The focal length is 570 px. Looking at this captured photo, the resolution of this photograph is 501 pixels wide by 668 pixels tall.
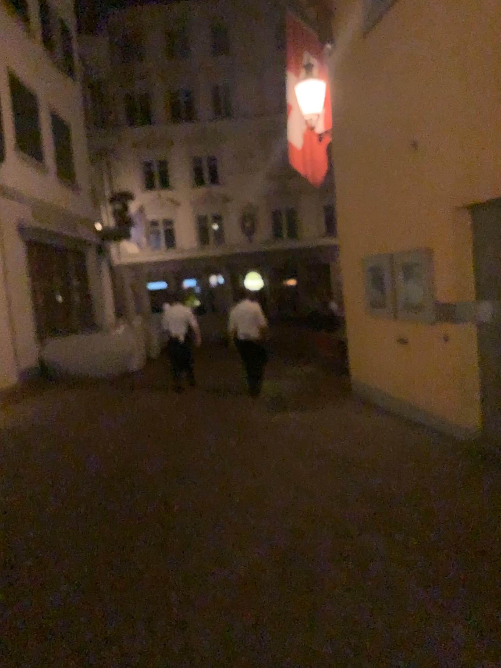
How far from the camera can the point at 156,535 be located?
365 cm

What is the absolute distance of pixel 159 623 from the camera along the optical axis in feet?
8.73

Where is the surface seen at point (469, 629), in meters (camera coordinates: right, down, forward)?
(0.95, 1.30, 2.44)

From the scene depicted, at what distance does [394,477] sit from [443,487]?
0.43 meters

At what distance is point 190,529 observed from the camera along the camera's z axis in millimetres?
3699

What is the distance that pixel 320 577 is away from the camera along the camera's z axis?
2.97m

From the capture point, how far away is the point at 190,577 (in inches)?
121

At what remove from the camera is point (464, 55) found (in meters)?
4.35

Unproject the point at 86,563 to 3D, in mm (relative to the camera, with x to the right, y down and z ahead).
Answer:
(-960, 1393, 3330)

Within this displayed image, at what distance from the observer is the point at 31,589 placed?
310 centimetres

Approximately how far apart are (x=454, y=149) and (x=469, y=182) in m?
0.34

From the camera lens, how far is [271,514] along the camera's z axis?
3.87m

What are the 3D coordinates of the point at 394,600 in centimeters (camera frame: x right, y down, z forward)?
(69, 130, 269)

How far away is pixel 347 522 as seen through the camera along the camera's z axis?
11.9 feet
